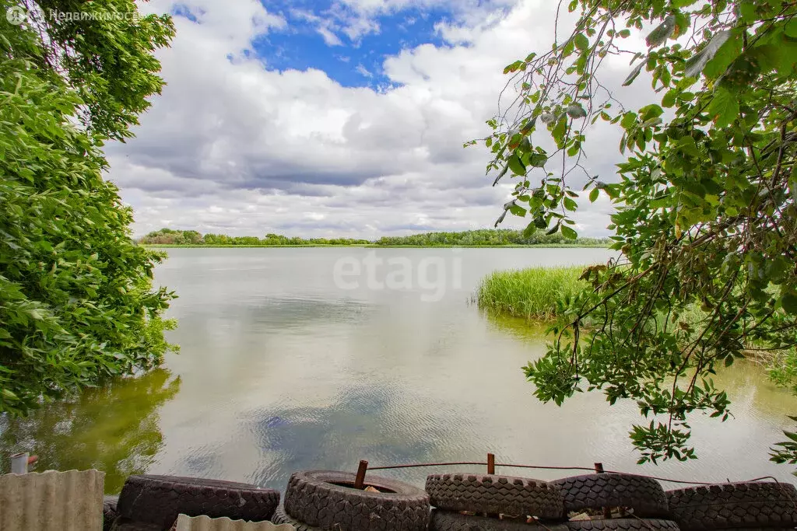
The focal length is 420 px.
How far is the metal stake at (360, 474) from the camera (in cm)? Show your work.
Opposite edges: (363, 459), (359, 489)
Real size ≈ 18.5 cm
Size in the image = √((363 - 359)² + (489 - 459)²) = 30 px
Depth = focal length × real size / size in the image = 420 × 18.5 / 30 = 259.0 cm
